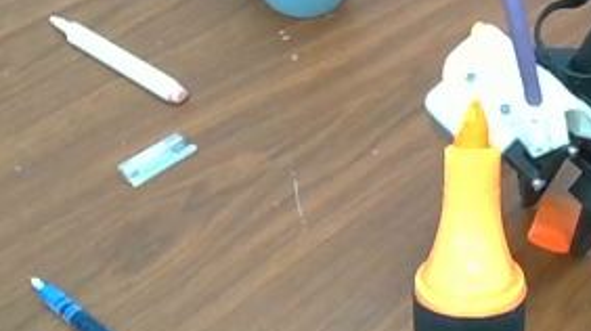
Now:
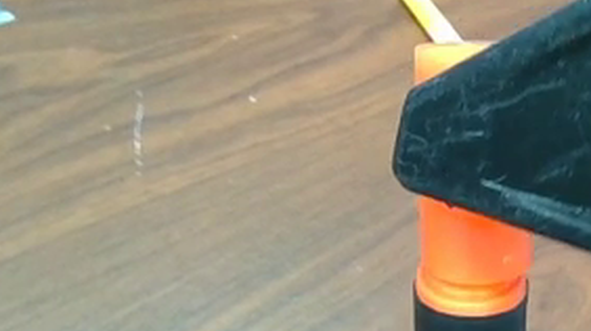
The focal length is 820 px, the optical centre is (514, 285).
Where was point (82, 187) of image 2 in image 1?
[269, 249]
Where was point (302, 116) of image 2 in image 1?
[416, 153]
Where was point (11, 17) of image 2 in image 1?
[195, 148]
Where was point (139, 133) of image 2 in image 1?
[299, 201]
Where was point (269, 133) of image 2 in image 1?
[393, 173]
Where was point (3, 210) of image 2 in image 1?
[221, 279]
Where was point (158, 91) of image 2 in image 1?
[305, 167]
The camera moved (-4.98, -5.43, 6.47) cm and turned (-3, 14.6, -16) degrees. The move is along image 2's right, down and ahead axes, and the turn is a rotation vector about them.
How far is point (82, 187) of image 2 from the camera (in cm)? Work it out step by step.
In image 1: (269, 249)
Lens distortion: small
Corrected for the turn = (269, 249) rotated by (3, -14.6, 16) degrees = (47, 93)
Disparity in y = 93 − 187 = -94 px
Pixels from centre = 93 − 285 = -192 px
Depth = (focal length × move down − pixels from centre × move ahead) ÷ disparity = (820 × (-5.43) − (-192) × 6.47) ÷ (-94) = (-4452.6 − (-1242.24)) ÷ (-94) = -3210.36 ÷ (-94) = 34.2 cm
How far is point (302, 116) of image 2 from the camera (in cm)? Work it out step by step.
In image 1: (416, 153)
Lens distortion: small
Corrected for the turn = (416, 153) rotated by (3, -14.6, 16) degrees = (244, 46)
Disparity in y = 46 − 116 = -70 px
Pixels from centre = 46 − 285 = -239 px
Depth = (focal length × move down − pixels from centre × move ahead) ÷ disparity = (820 × (-5.43) − (-239) × 6.47) ÷ (-70) = (-4452.6 − (-1546.33)) ÷ (-70) = -2906.27 ÷ (-70) = 41.5 cm
